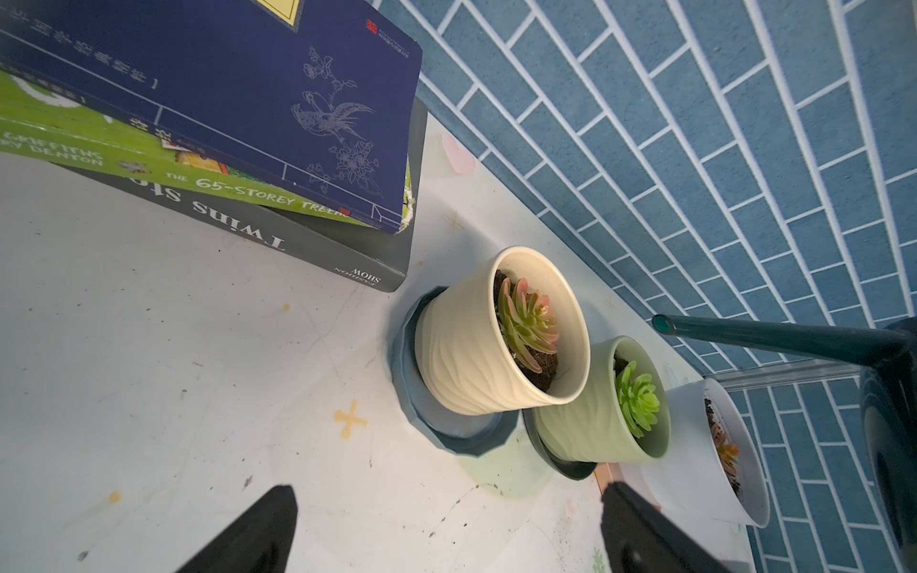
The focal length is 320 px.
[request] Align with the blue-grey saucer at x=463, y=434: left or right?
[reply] right
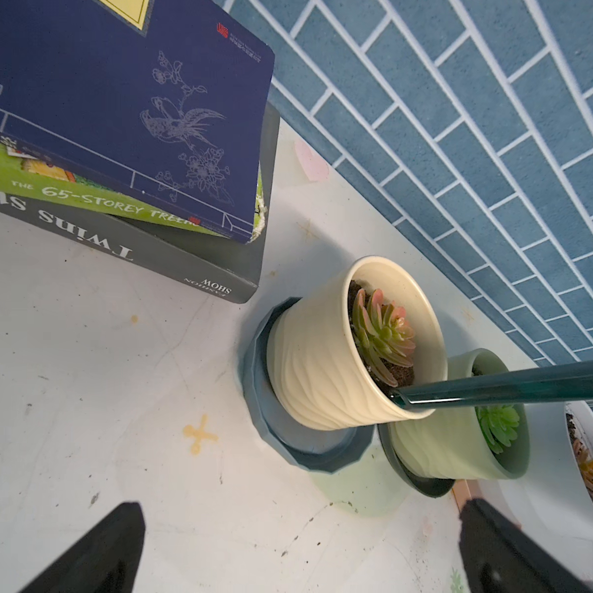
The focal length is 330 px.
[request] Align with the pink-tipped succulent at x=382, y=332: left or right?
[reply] right
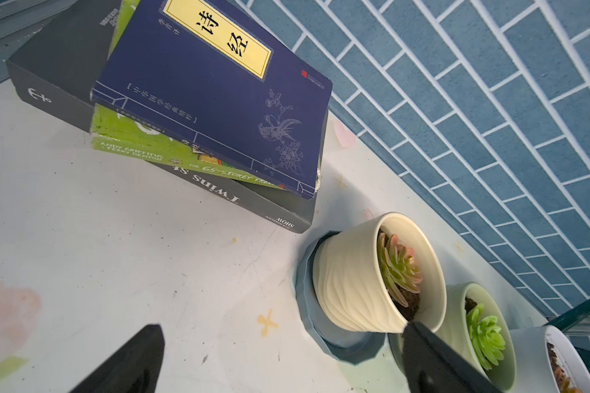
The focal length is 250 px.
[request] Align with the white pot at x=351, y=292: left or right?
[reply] right
